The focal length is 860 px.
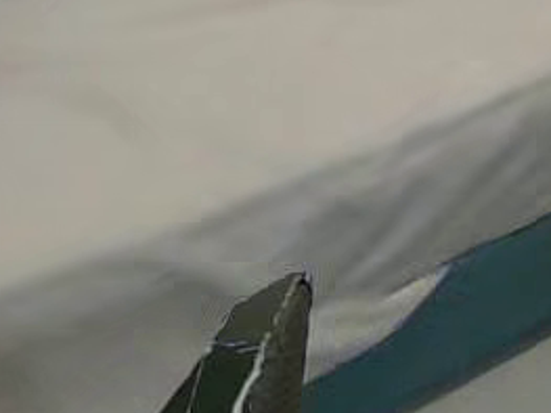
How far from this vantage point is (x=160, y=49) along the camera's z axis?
2.855 ft

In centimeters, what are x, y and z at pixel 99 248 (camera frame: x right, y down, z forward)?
(-13.1, 3.1, 68.2)

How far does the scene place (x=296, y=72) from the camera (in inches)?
32.31

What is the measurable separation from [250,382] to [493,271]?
823 mm

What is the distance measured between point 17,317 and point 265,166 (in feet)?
0.72

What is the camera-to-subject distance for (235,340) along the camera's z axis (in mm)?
97

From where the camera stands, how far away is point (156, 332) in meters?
0.72

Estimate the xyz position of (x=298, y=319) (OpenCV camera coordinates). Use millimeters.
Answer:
(3, 14, 110)

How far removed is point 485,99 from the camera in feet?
2.52

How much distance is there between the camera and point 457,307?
0.89 meters

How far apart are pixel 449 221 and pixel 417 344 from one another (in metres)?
0.17

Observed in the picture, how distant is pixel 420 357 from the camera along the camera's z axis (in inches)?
36.06

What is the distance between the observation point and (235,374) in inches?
3.54

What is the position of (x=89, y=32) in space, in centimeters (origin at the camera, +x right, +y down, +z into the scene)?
(-18.6, -17.7, 90.1)

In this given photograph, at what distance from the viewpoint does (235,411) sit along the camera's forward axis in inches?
3.35

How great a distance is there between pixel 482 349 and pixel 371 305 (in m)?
0.23

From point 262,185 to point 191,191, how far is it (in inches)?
2.26

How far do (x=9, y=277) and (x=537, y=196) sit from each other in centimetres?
48.4
